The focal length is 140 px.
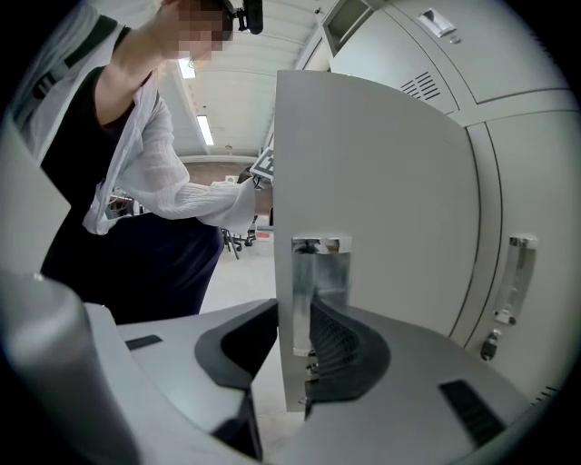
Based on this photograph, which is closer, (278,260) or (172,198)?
(278,260)

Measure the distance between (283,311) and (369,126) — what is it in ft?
0.579

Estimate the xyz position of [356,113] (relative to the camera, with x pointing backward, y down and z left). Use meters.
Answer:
(-0.098, -0.113, -0.058)

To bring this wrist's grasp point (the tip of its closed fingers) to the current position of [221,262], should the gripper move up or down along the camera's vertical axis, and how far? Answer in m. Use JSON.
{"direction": "down", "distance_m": 0.203}

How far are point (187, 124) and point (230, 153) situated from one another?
1.754 meters

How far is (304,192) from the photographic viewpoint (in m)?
0.099

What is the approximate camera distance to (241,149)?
400.0 centimetres

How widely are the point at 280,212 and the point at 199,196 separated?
216 mm

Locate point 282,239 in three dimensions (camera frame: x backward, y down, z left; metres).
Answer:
(-0.099, 0.004, 0.008)

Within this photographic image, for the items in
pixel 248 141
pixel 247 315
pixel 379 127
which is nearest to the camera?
pixel 247 315

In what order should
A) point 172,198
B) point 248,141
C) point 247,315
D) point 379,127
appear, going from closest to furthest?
point 247,315, point 379,127, point 172,198, point 248,141

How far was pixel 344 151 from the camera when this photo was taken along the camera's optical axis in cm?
9.8

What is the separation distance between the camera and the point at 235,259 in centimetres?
123.1

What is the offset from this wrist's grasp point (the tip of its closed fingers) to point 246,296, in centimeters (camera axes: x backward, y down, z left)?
(-51.3, 25.4, 22.7)

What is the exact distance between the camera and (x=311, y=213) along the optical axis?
0.099 m

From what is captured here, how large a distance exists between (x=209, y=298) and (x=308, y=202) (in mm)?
727

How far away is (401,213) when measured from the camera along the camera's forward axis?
0.100m

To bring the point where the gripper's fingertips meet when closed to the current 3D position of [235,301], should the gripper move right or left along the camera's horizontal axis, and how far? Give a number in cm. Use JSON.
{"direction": "left", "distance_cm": 26.5}

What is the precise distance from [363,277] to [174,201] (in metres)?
0.319

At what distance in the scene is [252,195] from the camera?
0.238 meters

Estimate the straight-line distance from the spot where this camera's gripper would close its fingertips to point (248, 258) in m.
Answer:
1.260

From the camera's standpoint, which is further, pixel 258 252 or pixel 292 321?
pixel 258 252

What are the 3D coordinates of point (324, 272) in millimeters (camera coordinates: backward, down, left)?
(-99, 29, -23)

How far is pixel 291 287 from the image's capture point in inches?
3.88

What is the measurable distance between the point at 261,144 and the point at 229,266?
13.815 ft

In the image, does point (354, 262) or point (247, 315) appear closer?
point (247, 315)

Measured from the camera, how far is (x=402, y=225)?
0.100m
